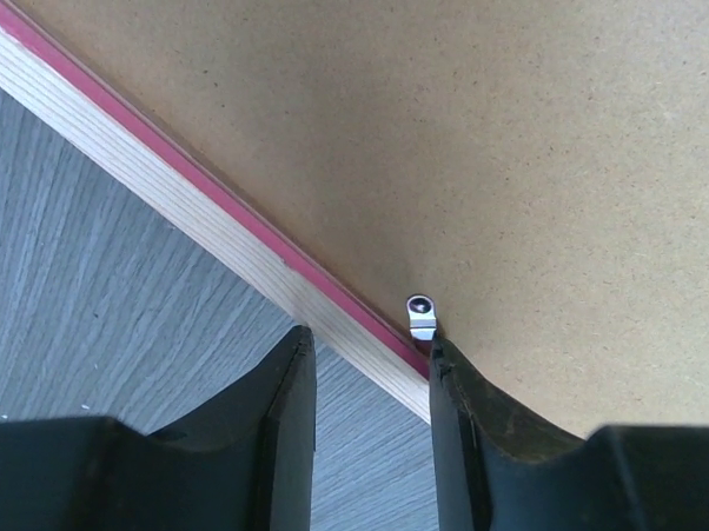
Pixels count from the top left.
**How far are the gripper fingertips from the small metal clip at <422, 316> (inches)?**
Looks like 0.6 inches.

